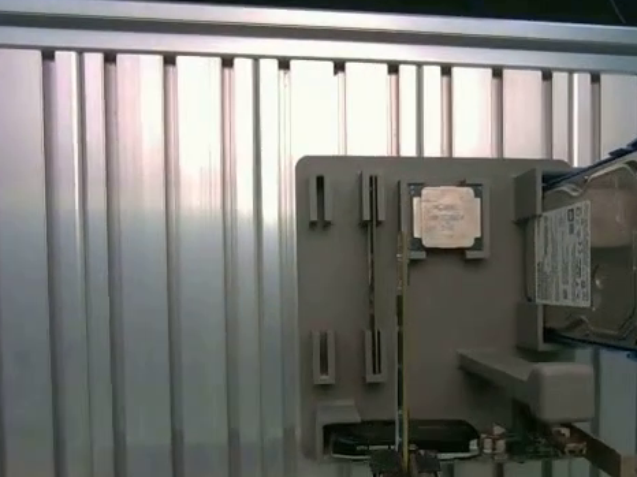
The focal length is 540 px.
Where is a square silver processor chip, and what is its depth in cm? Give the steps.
Position in the image: (446, 211)
Opposite edges: (413, 217), (480, 217)
Span in pixels = 480 - 413 = 67 px
Physical span ≈ 4.9 cm
Distance = focal length * physical span / span in pixels = 540 * 4.9 / 67 = 39.5 cm
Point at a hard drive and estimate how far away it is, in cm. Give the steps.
Position in the image: (610, 249)
Opposite edges: (607, 160), (609, 346)
Span in pixels = sqrt((609 - 607)^2 + (346 - 160)^2) = 186 px
Physical span ≈ 10.3 cm
Distance = focal length * physical span / span in pixels = 540 * 10.3 / 186 = 29.9 cm
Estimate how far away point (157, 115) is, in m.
0.377
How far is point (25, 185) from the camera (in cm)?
36.6
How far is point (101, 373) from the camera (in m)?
0.375
